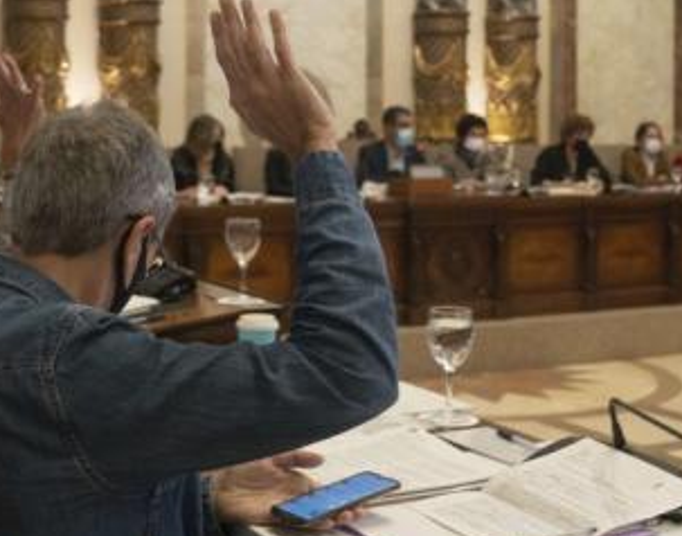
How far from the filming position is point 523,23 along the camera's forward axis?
1285cm

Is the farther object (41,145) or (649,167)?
(649,167)

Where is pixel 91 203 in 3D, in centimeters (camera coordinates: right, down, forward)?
(-30, -8, 174)

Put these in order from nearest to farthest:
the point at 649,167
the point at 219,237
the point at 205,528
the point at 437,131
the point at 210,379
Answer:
the point at 210,379 → the point at 205,528 → the point at 219,237 → the point at 649,167 → the point at 437,131

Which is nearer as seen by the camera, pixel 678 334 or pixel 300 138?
pixel 300 138

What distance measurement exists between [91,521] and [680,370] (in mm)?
7100

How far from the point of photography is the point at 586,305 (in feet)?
28.9

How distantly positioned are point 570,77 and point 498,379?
6.18m

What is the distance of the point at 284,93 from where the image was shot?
6.04ft

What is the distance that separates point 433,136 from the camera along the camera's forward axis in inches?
501

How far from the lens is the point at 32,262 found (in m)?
1.77

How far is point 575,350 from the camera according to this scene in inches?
337

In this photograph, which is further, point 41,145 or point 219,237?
point 219,237

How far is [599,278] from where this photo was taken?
8.85 meters

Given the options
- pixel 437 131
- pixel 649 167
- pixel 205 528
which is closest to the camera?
pixel 205 528

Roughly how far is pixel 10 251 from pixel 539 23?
1181 cm

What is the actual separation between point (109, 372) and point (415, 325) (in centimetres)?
670

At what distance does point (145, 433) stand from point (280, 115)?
0.49 m

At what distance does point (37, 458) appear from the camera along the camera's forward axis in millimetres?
1615

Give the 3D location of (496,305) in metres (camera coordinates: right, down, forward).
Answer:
(0.93, 0.22, 8.51)

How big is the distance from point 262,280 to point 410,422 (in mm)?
5397

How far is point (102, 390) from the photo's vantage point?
62.0 inches

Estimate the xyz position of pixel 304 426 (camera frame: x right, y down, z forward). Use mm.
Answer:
(-41, 181, 1650)
